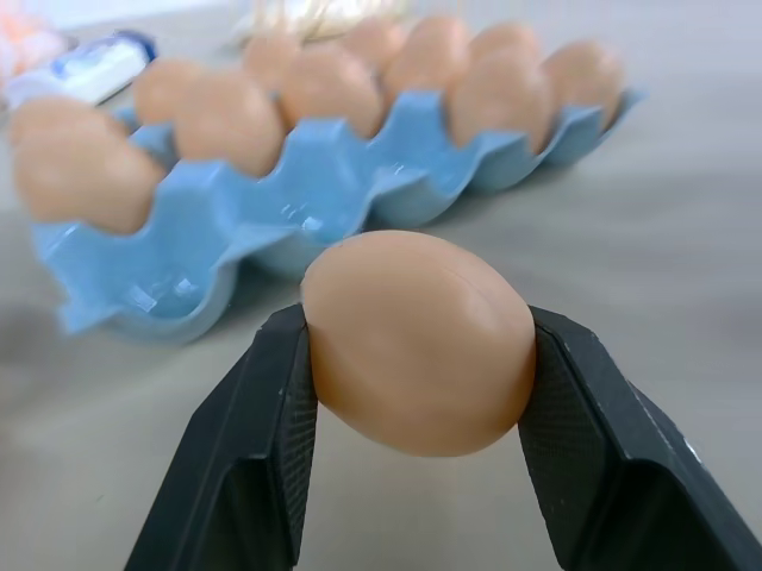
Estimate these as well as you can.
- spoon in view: no
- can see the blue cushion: no
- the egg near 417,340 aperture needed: 4 centimeters
